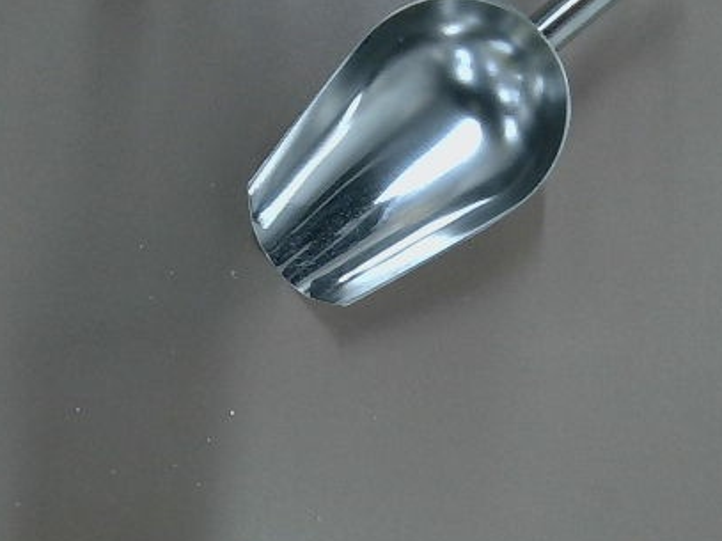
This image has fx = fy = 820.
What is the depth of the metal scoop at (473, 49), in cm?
33.6
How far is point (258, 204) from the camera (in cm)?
35.9
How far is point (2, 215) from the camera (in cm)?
37.8
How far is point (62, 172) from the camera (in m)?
0.379
